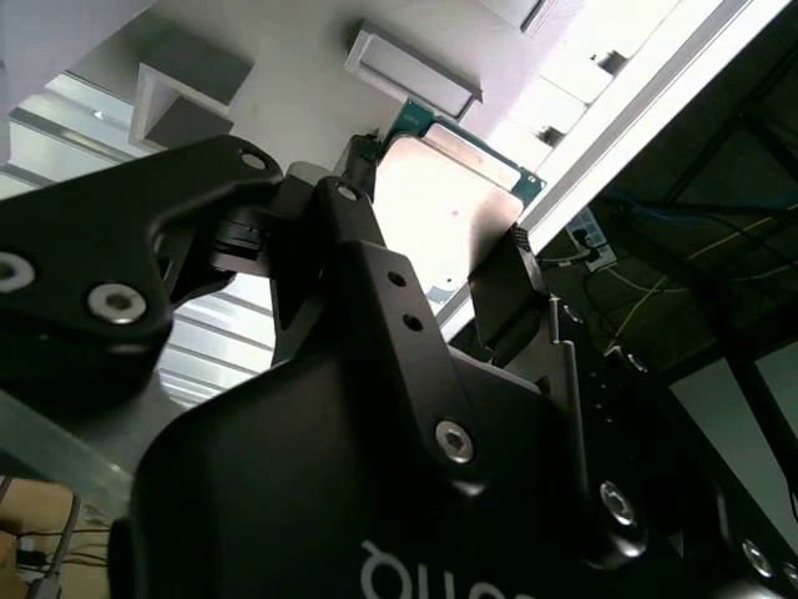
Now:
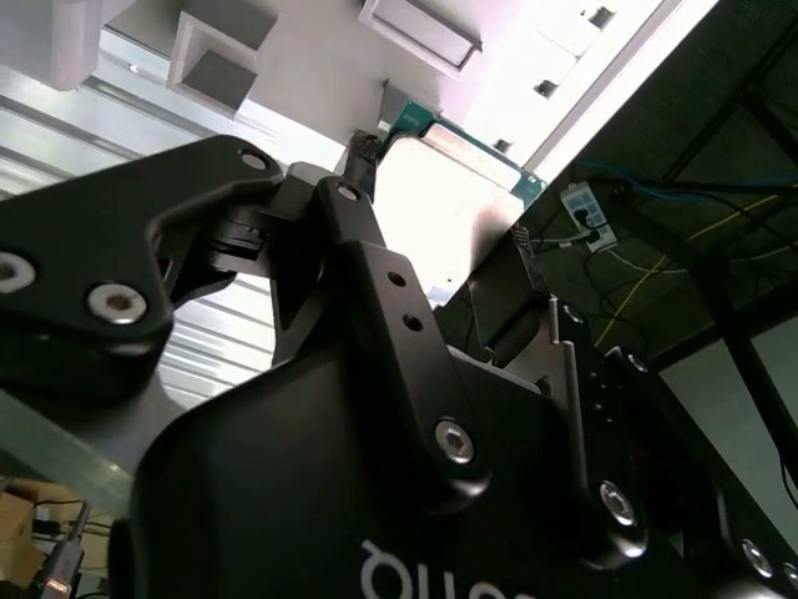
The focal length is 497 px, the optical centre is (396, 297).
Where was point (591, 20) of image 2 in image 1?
[602, 65]
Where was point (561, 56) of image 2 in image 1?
[570, 103]
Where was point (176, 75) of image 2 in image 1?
[139, 130]
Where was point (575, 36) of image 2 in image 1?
[585, 83]
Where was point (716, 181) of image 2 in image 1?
[716, 201]
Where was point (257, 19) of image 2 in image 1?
[231, 66]
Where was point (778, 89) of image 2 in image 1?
[778, 109]
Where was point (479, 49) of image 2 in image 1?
[479, 99]
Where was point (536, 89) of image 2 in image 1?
[541, 137]
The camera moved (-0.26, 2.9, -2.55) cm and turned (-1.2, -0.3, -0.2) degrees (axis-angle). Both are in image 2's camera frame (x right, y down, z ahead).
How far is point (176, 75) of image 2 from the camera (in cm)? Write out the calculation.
Match in image 1: (139, 130)
Lens distortion: small
Corrected for the turn = (139, 130) rotated by (1.2, 0.3, 0.2) degrees = (141, 118)
Parallax in y = 118 - 75 = 43 px
Pixels from centre = 118 - 297 = -179 px
Depth = (focal length * move down - pixels from centre * move ahead) / parallax = (497 * 2.9 - (-179) * (-2.55)) / 43 = (1441.3 - 456.45) / 43 = 984.85 / 43 = 22.9 cm
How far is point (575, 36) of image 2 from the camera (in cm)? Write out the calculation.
Match in image 1: (585, 83)
Lens distortion: small
Corrected for the turn = (585, 83) rotated by (1.2, 0.3, 0.2) degrees = (591, 71)
Parallax in y = 71 - 36 = 35 px
Pixels from centre = 71 - 297 = -226 px
Depth = (focal length * move down - pixels from centre * move ahead) / parallax = (497 * 2.9 - (-226) * (-2.55)) / 35 = (1441.3 - 576.3) / 35 = 865 / 35 = 24.7 cm
